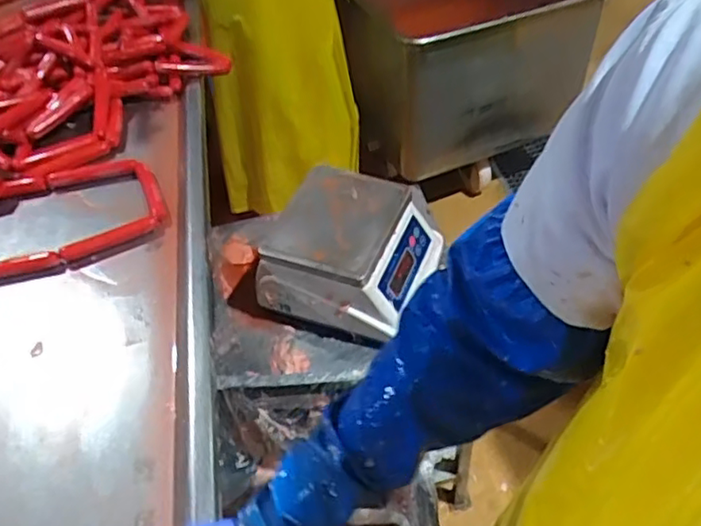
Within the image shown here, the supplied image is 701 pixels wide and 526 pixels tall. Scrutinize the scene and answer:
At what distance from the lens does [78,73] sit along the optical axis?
1.195m

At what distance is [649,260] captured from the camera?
27.5 centimetres

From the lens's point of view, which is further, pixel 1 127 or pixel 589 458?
pixel 1 127

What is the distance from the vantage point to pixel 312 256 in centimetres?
92.8

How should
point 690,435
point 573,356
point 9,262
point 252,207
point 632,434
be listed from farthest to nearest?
point 252,207 > point 9,262 > point 573,356 > point 632,434 > point 690,435

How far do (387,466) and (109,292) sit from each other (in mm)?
554

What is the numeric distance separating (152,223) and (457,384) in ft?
2.045

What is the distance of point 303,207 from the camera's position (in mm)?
981

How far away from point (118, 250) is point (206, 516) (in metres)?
0.445

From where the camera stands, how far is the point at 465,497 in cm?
145.8

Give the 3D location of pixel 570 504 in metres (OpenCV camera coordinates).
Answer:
(0.128, 0.141, 0.359)

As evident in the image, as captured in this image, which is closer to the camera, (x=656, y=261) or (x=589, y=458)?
(x=656, y=261)

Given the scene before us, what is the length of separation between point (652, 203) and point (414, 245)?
2.465 ft

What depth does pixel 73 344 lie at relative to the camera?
2.815 ft

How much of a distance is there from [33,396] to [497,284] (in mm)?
656

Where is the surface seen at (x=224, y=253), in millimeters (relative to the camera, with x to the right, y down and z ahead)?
(-226, -18, 1140)

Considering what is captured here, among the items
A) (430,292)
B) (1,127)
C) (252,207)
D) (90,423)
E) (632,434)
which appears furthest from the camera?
(252,207)

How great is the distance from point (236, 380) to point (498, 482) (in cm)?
86.7

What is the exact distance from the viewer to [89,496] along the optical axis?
71.7cm

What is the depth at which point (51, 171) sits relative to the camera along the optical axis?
1.067m

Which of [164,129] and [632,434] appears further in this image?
[164,129]

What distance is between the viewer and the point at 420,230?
3.365 ft

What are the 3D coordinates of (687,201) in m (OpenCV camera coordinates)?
(0.134, -0.025, 0.245)
